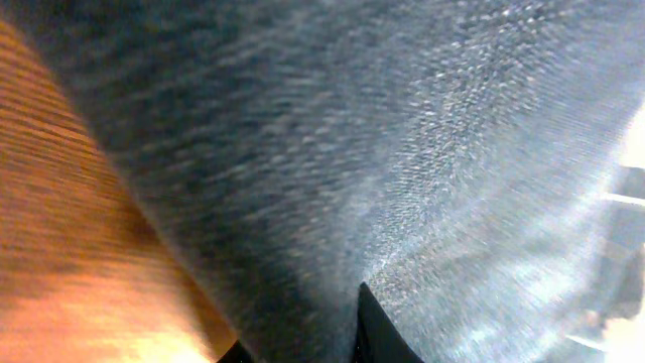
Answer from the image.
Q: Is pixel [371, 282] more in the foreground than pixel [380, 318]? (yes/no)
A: no
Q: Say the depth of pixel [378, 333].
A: Looks like 6.4 cm.
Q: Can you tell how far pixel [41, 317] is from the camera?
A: Estimated at 7.4 cm.
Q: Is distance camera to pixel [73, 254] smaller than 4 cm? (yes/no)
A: no
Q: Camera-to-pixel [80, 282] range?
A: Its depth is about 7.6 cm.
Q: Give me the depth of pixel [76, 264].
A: Maybe 7.5 cm.
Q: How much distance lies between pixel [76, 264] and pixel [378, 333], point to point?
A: I get 7.0 cm.
